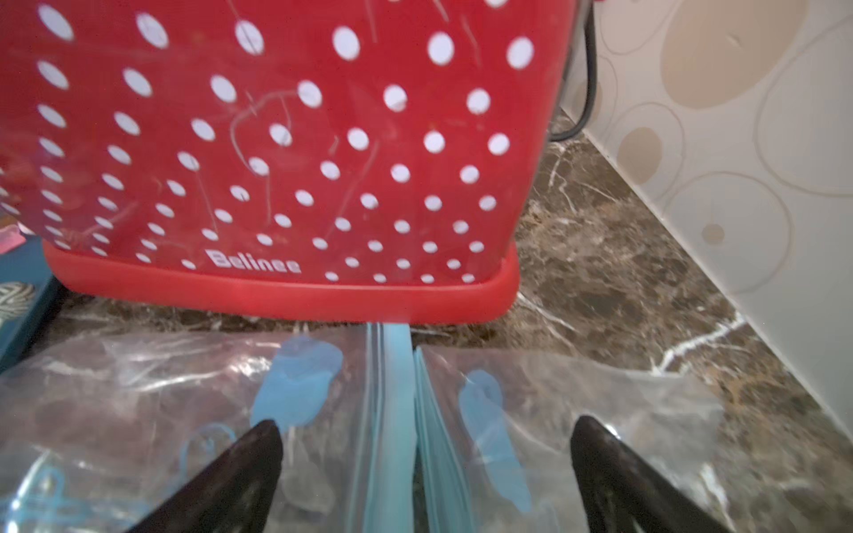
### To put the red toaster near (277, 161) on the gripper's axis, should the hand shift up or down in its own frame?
The gripper should go up.

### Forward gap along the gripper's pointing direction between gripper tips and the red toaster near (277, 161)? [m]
It's 0.042m.

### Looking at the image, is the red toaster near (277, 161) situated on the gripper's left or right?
Hmm, left.

